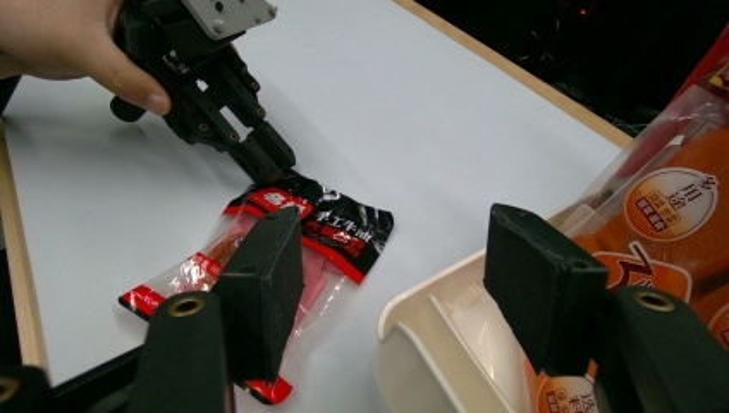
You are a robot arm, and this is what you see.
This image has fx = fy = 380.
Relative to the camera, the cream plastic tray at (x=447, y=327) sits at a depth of 169mm.
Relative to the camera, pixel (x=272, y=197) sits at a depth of 276mm.
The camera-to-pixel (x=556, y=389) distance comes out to 180mm.
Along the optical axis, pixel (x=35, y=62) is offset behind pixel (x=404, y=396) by 59mm.
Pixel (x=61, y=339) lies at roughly 204mm from the camera.
